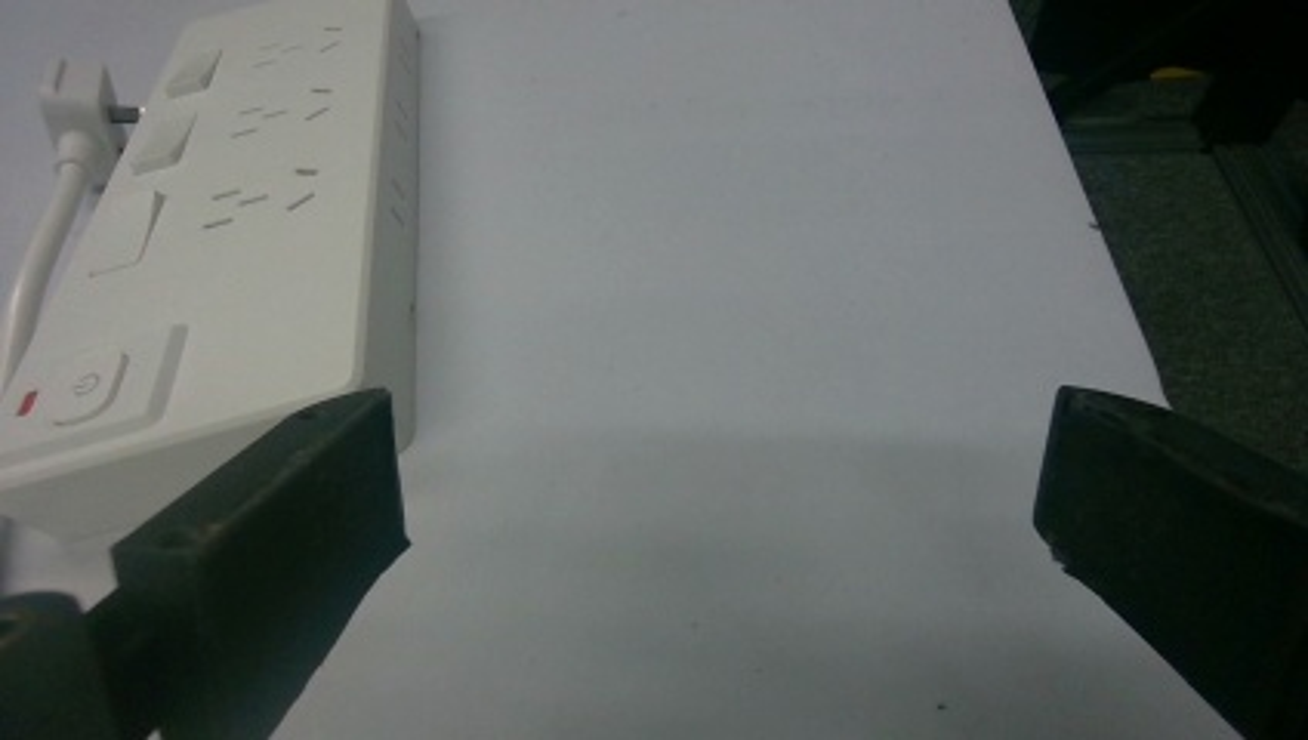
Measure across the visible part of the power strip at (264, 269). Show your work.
Physical size ≈ 9.1 cm
Edge pixels: (66, 269), (411, 269)
Size in pixels = 411 − 66 = 345 px
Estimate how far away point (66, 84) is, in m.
0.226
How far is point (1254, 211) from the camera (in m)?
1.001
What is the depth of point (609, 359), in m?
0.163
